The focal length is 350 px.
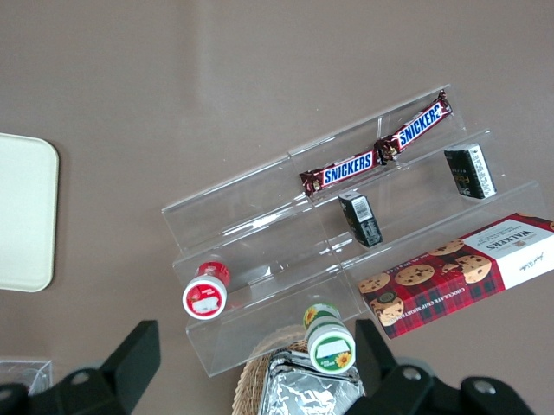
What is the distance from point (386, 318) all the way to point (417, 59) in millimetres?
420

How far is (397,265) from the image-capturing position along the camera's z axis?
43.8 cm

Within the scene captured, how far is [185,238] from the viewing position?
22.54 inches

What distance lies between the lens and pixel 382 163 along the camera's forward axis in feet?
1.686

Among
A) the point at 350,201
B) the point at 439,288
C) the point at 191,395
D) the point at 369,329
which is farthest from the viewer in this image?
the point at 191,395

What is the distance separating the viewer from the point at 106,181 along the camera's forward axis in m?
0.556

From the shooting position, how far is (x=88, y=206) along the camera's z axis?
0.560 metres

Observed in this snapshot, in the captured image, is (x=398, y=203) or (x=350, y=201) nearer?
(x=350, y=201)

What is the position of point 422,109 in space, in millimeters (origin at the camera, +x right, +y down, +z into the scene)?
(224, -153, 550)

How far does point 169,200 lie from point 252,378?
319 millimetres

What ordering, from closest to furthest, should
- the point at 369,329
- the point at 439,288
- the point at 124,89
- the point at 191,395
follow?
1. the point at 369,329
2. the point at 439,288
3. the point at 124,89
4. the point at 191,395

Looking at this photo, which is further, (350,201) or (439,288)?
(350,201)

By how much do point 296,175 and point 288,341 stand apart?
25.9 centimetres

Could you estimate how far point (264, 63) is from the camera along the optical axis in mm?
545

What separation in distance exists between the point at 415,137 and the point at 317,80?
0.585ft

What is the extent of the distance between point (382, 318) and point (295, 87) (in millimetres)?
372

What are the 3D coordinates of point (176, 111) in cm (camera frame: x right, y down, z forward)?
(-16.9, -14.9, 54.9)

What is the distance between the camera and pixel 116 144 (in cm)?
55.0

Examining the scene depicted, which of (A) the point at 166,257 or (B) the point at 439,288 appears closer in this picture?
(B) the point at 439,288

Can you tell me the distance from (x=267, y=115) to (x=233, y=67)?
0.092m

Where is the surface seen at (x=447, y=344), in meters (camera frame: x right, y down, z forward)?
(0.298, 0.252, 0.622)

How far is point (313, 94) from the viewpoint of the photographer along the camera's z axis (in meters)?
0.557

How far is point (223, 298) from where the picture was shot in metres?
0.397
